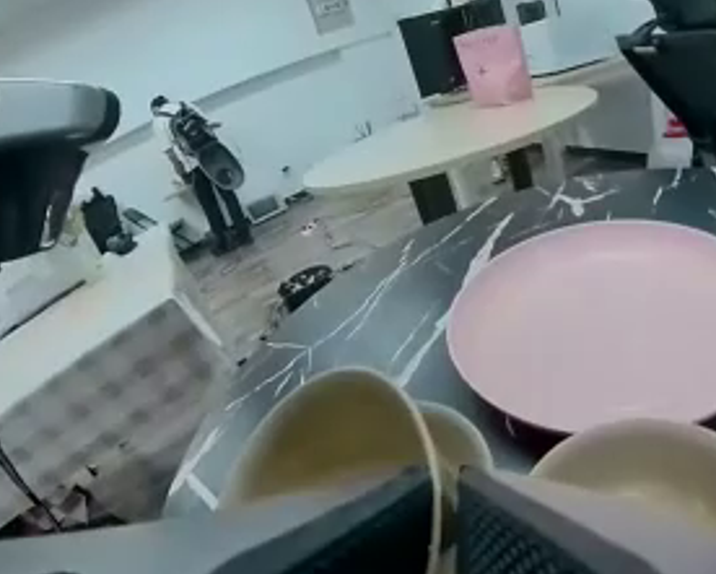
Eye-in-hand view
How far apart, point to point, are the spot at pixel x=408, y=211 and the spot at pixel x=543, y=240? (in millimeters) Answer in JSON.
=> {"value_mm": 2679}
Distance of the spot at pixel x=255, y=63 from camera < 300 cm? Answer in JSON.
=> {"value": false}
